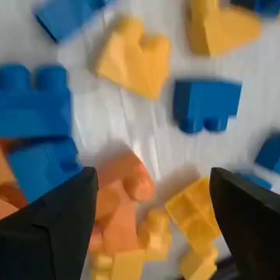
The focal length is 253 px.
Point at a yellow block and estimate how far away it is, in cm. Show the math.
Position in the image: (134, 56)
Edges: (105, 41), (168, 72)
Size in pixels = sqrt((168 - 105)^2 + (72 - 41)^2) = 70 px
Real size: about 6.6 cm
Distance = focal length * real size / size in pixels = 253 * 6.6 / 70 = 23.9 cm
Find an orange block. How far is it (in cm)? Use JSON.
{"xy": [119, 190], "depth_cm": 25.9}
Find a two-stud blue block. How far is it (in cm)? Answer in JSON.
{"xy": [31, 101], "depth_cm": 21.1}
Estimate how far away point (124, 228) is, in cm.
28.0
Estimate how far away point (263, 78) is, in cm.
31.5
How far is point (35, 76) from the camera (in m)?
0.231
